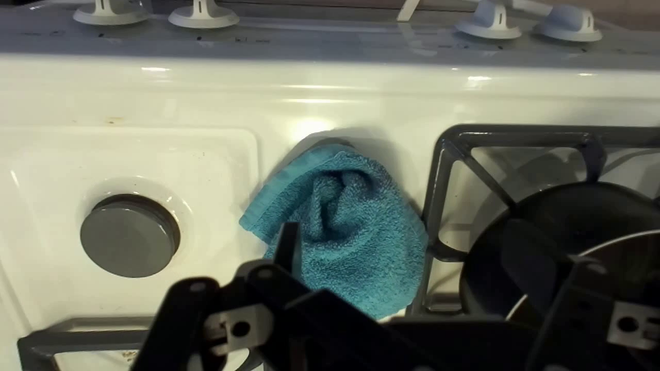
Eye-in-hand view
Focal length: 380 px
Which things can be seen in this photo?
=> A white stove with knobs, a burner and dark grates, a blue towel, a dark pan, and black gripper parts.
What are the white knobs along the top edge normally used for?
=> Controlling the stove's burners
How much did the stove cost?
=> Can't tell from the photo
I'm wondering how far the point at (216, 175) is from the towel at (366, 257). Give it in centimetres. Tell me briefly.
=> That's roughly 15.2 cm.
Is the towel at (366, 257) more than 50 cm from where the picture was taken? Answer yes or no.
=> No
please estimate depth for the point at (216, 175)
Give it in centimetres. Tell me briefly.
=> I'd estimate 33.7 cm.
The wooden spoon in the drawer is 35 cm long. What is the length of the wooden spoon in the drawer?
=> The wooden spoon in the drawer is 35 cm long.
